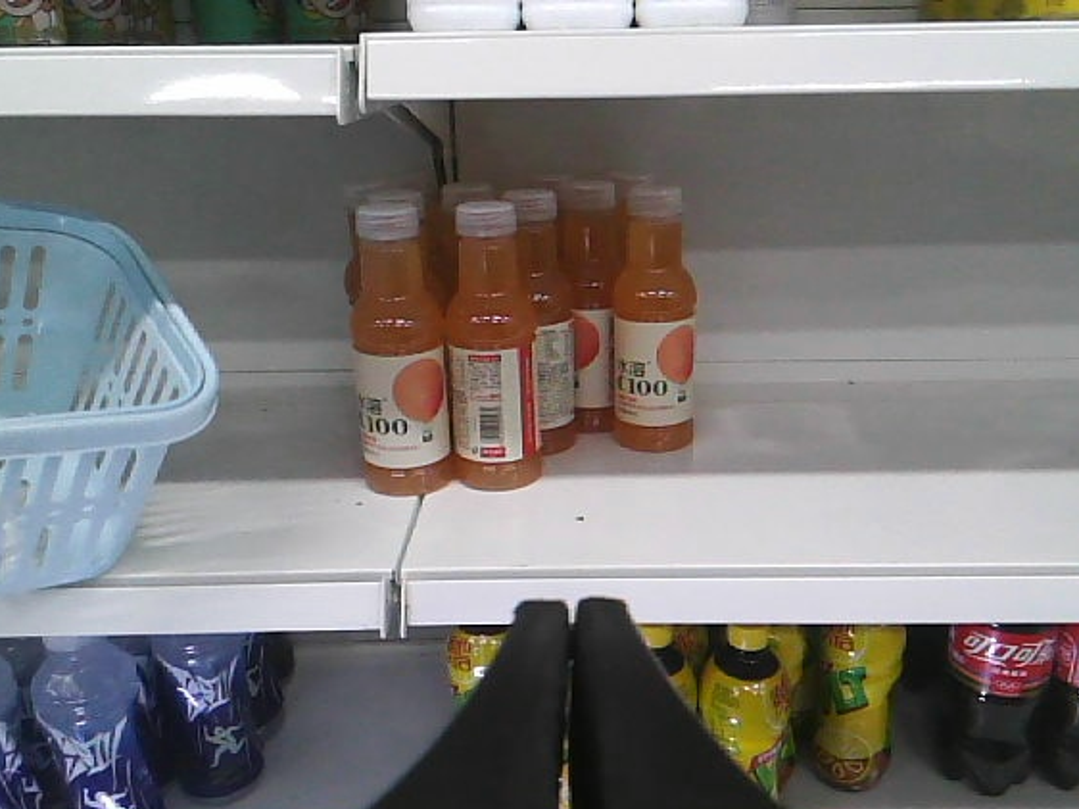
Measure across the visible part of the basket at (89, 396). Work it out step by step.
Real size ≈ 22.1 cm
Endpoints: (89, 218), (89, 577)
Apparent size = 577 - 218 = 359 px
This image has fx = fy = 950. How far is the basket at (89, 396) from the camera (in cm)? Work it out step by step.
Distance = focal length × real size / apparent size = 950 × 22.1 / 359 = 58.5 cm
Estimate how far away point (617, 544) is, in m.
0.603
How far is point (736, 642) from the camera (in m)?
0.683
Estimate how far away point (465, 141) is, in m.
0.821
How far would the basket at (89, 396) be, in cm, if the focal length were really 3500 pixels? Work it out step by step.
Distance = focal length × real size / apparent size = 3500 × 22.1 / 359 = 215.5 cm
